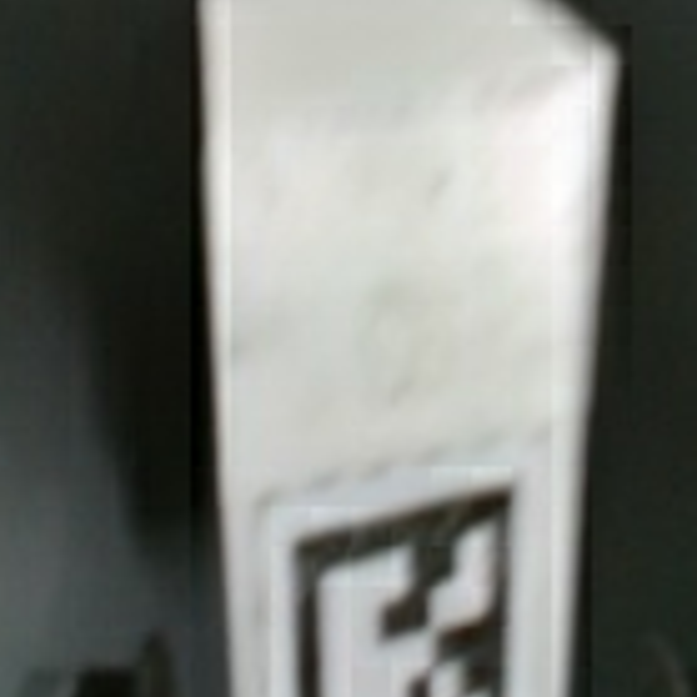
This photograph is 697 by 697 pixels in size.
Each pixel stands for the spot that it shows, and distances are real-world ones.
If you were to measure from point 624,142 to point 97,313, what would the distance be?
0.064m

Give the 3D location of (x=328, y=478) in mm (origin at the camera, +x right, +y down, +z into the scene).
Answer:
(-2, 6, 64)

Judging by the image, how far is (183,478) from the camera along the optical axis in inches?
3.77

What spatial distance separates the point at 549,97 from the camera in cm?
6.0

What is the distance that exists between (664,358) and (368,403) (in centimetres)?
5.9

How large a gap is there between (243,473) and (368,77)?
20 mm

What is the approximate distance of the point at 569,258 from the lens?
63mm

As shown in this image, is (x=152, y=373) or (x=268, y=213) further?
(x=152, y=373)

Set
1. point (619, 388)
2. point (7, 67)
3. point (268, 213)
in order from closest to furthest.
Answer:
1. point (268, 213)
2. point (7, 67)
3. point (619, 388)

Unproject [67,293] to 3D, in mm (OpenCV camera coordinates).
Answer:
(-31, -3, 88)

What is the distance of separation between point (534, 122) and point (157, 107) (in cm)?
4.3

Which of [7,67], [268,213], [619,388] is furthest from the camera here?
[619,388]

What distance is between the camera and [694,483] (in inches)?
4.41

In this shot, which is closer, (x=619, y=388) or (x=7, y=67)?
(x=7, y=67)

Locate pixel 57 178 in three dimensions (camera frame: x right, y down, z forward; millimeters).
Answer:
(-31, -10, 84)

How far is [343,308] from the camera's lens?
0.198 ft

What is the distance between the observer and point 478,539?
0.068 meters

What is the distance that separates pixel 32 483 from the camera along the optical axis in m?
0.092

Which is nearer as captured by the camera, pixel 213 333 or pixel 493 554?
pixel 493 554

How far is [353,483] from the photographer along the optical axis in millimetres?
65

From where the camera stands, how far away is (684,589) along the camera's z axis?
0.116 meters
